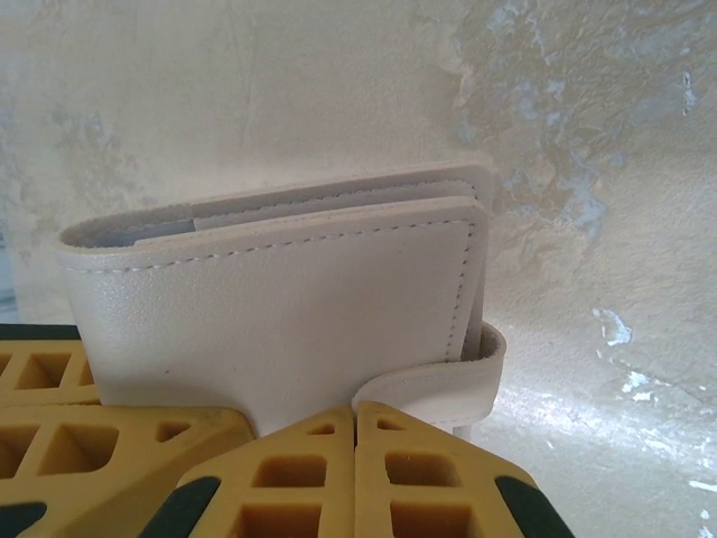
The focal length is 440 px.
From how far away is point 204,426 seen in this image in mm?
85

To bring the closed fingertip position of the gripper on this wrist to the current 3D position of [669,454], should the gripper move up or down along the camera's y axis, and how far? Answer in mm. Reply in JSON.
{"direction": "down", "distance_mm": 32}

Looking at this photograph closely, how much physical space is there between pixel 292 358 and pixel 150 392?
0.091 ft

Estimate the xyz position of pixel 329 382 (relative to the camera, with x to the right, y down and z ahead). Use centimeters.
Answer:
(-0.5, 2.4, 9.0)

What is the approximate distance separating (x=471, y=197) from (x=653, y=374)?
12.3 cm

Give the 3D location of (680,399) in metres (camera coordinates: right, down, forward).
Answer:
(0.110, 0.045, 0.148)

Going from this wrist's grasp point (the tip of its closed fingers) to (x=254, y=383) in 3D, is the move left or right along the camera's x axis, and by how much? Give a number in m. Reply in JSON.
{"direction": "left", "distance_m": 0.020}

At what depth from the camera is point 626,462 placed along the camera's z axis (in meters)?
0.162

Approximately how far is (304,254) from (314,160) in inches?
5.82

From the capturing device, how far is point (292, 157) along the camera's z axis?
0.725 feet

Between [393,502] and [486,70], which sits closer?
[393,502]

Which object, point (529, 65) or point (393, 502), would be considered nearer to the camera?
point (393, 502)

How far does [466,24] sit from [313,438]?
0.512 feet

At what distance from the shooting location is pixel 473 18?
0.529 feet

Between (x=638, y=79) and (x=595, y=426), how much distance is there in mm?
123

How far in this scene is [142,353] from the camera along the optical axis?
7.7 centimetres

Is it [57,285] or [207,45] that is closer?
[207,45]

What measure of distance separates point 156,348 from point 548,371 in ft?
0.485

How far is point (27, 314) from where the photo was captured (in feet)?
1.521

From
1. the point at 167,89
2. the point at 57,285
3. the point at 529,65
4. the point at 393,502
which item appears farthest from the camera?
the point at 57,285

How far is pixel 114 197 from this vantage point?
1.051 feet

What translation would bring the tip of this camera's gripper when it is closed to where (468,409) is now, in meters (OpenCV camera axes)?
(0.025, -0.002, 0.005)

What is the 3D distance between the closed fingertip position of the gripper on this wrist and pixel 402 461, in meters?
0.023

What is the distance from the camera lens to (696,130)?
13.2 centimetres

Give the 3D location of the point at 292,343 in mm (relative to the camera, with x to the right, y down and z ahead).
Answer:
(-12, 14, 83)

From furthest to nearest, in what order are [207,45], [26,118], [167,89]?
[26,118] → [167,89] → [207,45]

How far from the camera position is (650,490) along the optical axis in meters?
0.159
